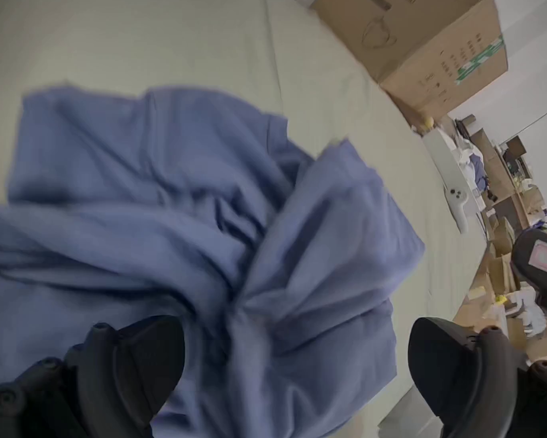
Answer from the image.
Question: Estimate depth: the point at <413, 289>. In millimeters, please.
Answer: 251 millimeters

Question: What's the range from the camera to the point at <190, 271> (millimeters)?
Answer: 126 millimeters

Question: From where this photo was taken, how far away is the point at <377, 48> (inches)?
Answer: 20.7 inches

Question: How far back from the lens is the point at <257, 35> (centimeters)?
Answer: 30.8 centimeters

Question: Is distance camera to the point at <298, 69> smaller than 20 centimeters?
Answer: no

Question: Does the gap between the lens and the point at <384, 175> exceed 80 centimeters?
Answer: no

